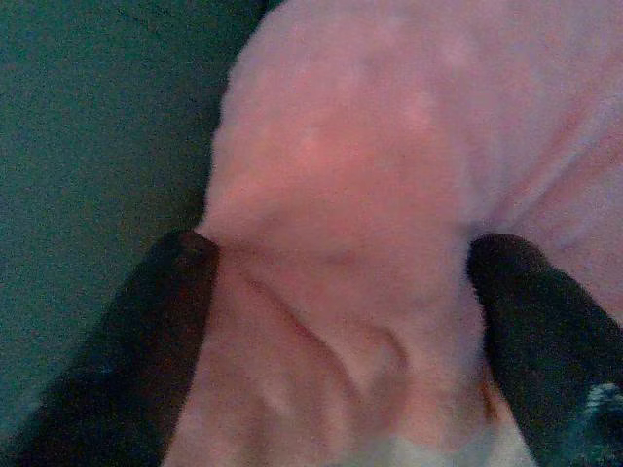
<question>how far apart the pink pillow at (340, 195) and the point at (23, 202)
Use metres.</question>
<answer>Roughly 0.094 m.</answer>
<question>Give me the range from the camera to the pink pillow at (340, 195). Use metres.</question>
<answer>Roughly 0.081 m.</answer>
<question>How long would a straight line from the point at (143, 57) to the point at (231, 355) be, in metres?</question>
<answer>Roughly 0.137 m.</answer>
